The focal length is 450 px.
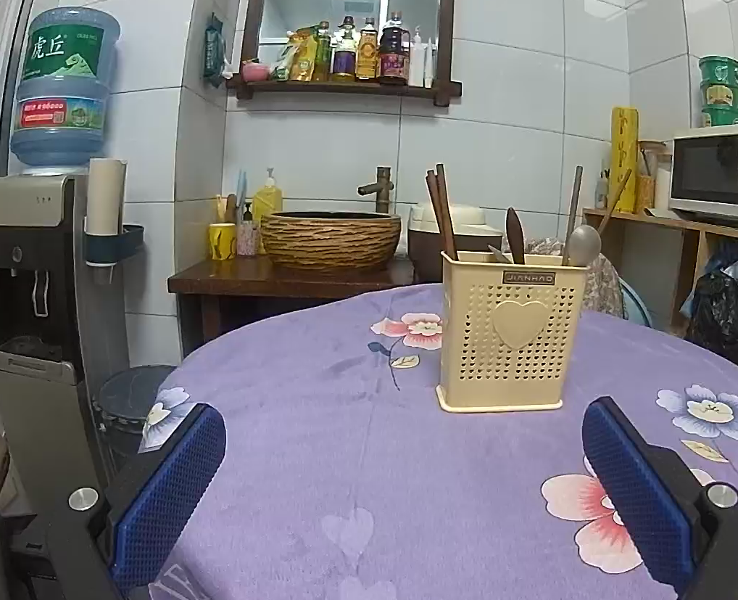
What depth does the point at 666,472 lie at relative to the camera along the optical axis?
0.07 meters

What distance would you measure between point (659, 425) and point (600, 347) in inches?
8.90

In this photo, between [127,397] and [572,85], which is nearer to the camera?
[127,397]

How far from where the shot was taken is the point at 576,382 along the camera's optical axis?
494 millimetres

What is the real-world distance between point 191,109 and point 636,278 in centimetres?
156.1

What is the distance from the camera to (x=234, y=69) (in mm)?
1316

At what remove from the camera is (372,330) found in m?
0.67

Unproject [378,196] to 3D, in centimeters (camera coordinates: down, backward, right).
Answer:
(-32.2, -136.4, 2.9)

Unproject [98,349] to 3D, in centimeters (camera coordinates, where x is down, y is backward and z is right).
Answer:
(12.7, -94.3, -66.6)

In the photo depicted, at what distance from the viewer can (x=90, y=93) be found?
0.81 meters

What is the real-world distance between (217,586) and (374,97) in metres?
1.43

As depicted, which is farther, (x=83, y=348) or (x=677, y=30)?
(x=677, y=30)

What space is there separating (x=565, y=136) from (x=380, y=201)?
28.54 inches

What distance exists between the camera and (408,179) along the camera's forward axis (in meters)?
1.44

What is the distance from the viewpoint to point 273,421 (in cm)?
40.3

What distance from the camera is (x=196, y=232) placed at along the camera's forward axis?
47.49 inches

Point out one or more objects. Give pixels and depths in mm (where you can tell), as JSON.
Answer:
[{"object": "wooden sink stand", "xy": [295, 277], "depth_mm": 1054}, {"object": "water dispenser", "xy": [34, 284]}, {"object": "cream perforated utensil holder", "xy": [509, 331], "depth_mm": 410}, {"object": "microwave", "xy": [737, 172], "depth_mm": 787}, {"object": "purple flowered cloth", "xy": [404, 516], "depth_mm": 283}]

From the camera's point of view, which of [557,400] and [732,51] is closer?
[557,400]
